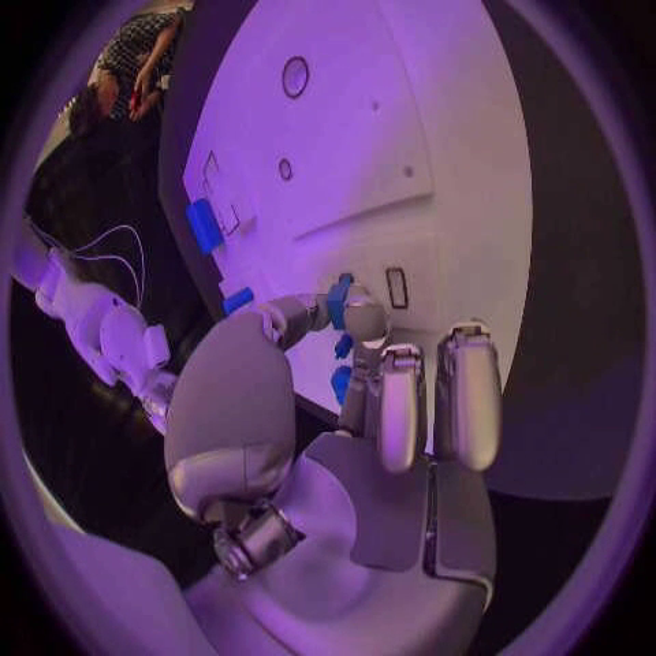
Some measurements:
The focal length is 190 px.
How far away does the spot at pixel column 272, row 216 sit from the point where this was shot, in millimeters?
I'd say 150 mm.
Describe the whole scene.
A grey robot hand reaches over a white surface with several blue pieces and some dark outlined shapes on it. A white robot arm is on the left, and a person in patterned clothing is at the upper left. Purple light tints the round, fisheye-style view.
So how far away from us is the blue bar @ column 205, row 226 in this picture, in millimeters?
Around 202 mm.
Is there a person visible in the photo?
Yes, part of a person can be seen at the upper left.
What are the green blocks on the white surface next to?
The blocks are blue, not green; some are by the robot's fingers and others near the surface's left edge.
